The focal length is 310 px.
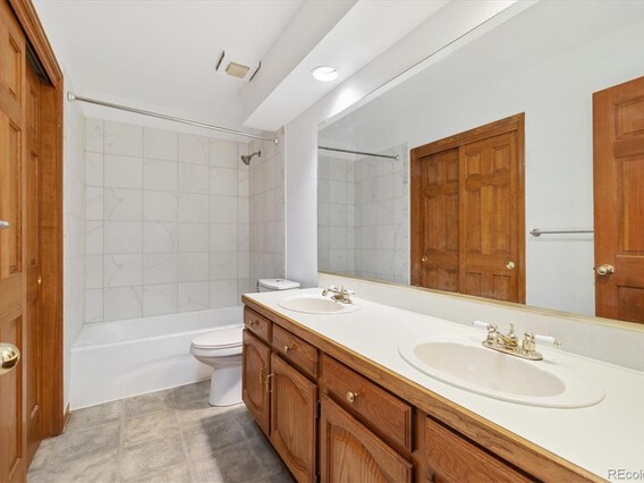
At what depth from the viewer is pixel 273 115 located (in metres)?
2.44

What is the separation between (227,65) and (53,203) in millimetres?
1388

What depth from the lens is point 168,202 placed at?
119 inches

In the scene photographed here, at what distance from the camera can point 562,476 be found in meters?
0.49

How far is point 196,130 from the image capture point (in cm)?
310

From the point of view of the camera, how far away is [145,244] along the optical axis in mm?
2925

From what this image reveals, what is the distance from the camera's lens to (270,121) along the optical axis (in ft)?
8.50

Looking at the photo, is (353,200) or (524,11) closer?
(524,11)

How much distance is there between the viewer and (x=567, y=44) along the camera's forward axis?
1.01 meters

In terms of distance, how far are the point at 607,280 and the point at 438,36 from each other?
114cm

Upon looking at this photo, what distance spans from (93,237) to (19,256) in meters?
1.82

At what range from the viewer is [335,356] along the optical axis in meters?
1.05

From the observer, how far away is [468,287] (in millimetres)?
1296

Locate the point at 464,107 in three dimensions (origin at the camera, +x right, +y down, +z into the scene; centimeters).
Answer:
(60, -57, 134)

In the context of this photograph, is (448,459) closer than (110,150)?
Yes

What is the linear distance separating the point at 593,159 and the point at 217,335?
7.37ft

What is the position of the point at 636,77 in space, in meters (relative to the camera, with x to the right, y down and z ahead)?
(0.85, -0.45, 0.87)

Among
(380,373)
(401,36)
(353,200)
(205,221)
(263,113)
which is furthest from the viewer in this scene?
(205,221)

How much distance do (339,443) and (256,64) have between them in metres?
2.30

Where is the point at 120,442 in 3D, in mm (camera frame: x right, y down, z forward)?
(-1129, 1126, 1744)

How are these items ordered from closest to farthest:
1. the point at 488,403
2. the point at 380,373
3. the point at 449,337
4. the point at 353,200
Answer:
the point at 488,403, the point at 380,373, the point at 449,337, the point at 353,200

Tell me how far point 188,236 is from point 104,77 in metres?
1.45

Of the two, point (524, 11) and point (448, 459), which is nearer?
point (448, 459)
